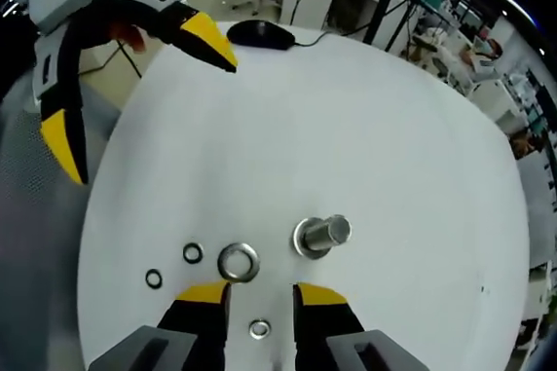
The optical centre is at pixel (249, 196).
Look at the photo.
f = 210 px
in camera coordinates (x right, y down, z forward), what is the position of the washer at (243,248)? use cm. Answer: [-0.8, 4.6, 17.3]
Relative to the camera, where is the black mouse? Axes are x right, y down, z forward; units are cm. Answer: [1.3, -24.8, 24.9]
